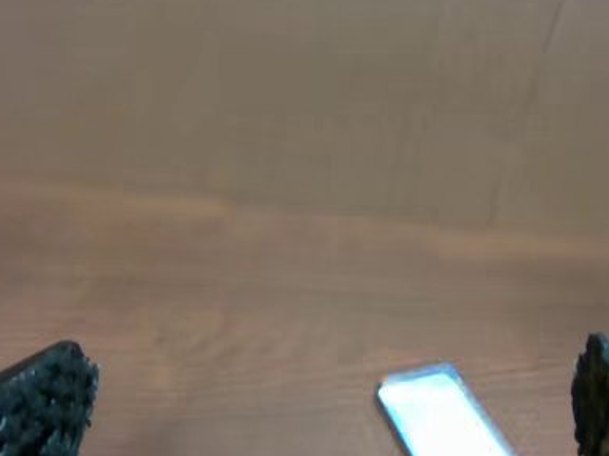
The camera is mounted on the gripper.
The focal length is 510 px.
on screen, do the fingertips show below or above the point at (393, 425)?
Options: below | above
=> above
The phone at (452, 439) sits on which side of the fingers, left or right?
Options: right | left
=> right
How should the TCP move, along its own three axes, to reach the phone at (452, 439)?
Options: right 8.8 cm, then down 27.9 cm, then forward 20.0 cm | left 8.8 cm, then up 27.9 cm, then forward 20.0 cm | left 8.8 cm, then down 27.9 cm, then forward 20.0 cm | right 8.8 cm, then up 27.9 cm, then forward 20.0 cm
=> right 8.8 cm, then down 27.9 cm, then forward 20.0 cm
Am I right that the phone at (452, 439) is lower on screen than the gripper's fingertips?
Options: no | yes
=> yes
